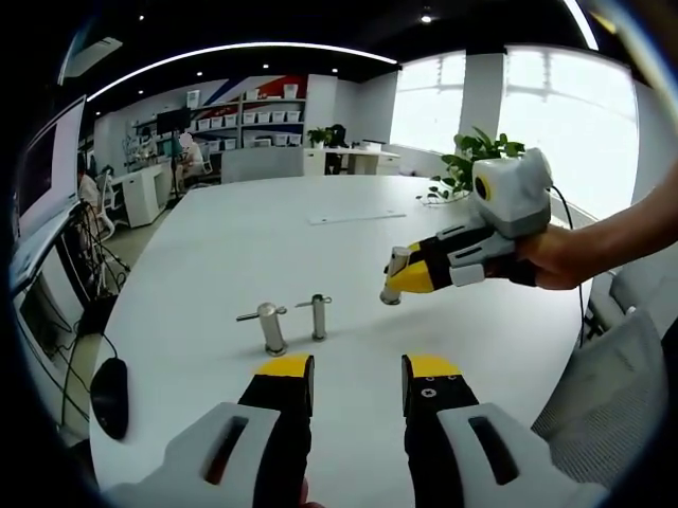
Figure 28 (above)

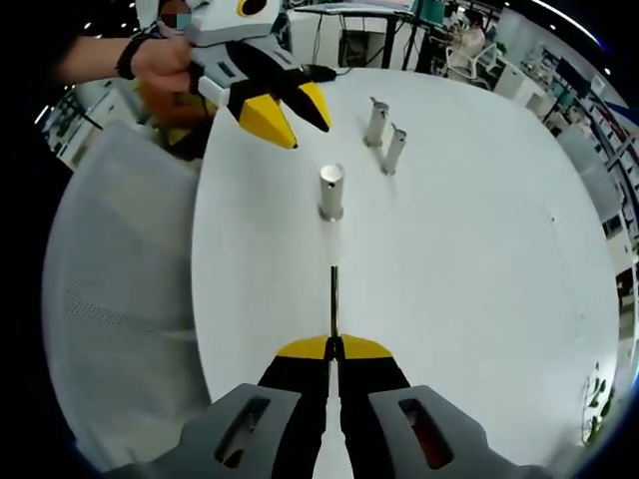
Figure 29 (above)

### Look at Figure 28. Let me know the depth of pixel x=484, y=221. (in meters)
Somewhere near 0.214 meters.

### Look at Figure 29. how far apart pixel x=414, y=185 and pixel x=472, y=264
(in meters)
My estimate is 0.119 meters.

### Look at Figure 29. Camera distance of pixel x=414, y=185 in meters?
Its depth is about 0.239 meters.

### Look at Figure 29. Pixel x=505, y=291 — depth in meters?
Somewhere near 0.188 meters.

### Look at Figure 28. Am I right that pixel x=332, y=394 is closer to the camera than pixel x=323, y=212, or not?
Yes.

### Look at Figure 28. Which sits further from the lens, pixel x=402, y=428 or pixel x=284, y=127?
It would be pixel x=284, y=127.

